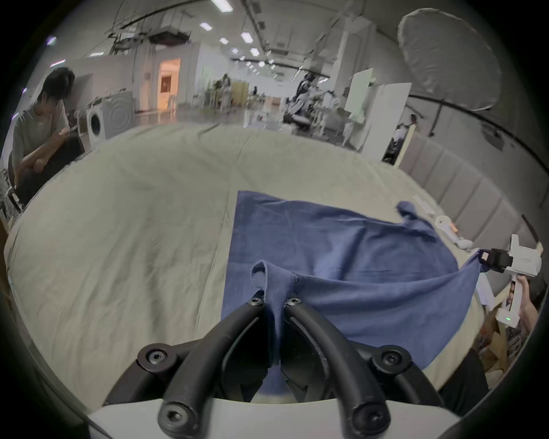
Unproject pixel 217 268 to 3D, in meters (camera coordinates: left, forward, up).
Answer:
(0.069, 0.183, -0.059)

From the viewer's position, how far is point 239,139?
0.586 meters

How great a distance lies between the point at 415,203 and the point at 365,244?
0.528 m

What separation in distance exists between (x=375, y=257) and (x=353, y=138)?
4259 millimetres

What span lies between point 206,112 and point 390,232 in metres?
5.638

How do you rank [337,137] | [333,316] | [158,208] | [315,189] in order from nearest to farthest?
[333,316], [158,208], [315,189], [337,137]

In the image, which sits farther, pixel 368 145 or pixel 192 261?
pixel 368 145

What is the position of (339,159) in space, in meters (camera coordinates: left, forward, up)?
(-0.285, 0.650, 0.266)

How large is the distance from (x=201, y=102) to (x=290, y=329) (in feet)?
22.576

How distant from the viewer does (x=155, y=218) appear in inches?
8.49

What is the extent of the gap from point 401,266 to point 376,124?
11.224ft

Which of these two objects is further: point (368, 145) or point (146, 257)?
point (368, 145)

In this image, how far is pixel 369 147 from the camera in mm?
2715

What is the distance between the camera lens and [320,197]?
0.360m

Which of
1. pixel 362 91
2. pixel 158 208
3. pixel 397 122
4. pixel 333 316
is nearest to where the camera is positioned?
pixel 333 316

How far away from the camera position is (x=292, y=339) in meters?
0.072

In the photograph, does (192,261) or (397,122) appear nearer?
(192,261)

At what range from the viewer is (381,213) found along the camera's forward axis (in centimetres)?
38.0

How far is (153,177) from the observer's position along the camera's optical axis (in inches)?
11.61

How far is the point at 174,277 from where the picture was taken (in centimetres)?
16.0

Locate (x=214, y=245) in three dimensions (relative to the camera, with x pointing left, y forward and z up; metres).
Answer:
(0.080, 0.207, -0.034)

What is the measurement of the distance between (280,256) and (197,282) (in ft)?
0.366

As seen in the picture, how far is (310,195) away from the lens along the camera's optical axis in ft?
1.172
